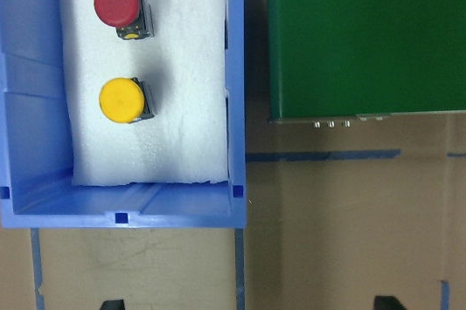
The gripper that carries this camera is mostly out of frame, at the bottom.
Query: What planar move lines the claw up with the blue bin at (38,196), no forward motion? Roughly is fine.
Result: left by 18 cm, up by 0 cm
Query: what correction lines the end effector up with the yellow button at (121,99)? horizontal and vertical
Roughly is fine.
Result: left by 9 cm, up by 9 cm
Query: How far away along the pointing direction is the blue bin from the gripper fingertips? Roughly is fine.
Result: roughly 21 cm
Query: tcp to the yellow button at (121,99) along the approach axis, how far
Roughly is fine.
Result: roughly 20 cm
